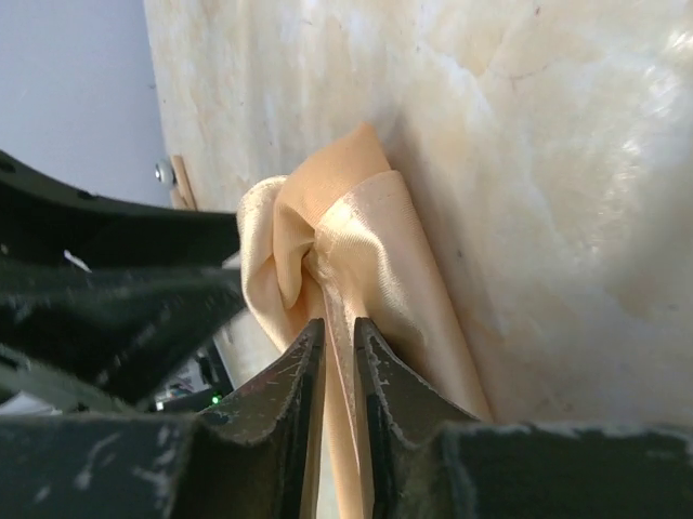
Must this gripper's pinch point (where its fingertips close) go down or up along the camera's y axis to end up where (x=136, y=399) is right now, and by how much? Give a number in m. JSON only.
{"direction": "down", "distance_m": 0.036}

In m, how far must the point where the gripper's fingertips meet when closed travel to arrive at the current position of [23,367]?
0.118

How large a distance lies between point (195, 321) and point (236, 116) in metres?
0.134

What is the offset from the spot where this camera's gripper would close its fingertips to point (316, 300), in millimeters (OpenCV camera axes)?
(-8, -8, 7)

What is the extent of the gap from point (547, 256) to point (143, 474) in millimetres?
84

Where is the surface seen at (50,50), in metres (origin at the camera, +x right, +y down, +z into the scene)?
(-0.319, -0.226, 0.505)

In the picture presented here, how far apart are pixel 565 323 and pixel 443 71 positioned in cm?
6.3

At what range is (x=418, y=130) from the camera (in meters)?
0.123

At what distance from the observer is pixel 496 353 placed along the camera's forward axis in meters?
0.114

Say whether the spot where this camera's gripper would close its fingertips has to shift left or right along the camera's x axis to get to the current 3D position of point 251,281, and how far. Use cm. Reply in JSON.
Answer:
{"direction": "left", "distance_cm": 2.9}

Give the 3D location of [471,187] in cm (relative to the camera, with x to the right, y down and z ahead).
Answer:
(2.9, -1.7, 11.0)

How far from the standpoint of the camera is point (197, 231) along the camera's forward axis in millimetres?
219

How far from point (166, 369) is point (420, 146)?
0.139 m

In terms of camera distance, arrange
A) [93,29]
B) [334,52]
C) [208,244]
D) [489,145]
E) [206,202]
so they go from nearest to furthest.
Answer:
[489,145]
[334,52]
[208,244]
[206,202]
[93,29]

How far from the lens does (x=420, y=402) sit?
8.2 centimetres

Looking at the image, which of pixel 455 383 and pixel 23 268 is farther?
pixel 23 268

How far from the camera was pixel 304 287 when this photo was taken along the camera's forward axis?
0.510ft

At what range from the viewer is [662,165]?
71 mm

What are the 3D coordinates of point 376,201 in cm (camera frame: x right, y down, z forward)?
(0.8, -1.5, 12.4)

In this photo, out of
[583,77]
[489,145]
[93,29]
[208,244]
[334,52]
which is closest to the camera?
[583,77]

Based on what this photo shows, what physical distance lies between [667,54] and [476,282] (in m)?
0.061

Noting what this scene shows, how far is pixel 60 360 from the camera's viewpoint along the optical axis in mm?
174

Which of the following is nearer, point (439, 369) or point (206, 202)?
point (439, 369)

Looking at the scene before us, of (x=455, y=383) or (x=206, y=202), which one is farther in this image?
(x=206, y=202)

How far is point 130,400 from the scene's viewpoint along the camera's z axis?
0.625 feet

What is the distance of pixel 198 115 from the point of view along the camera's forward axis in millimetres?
356
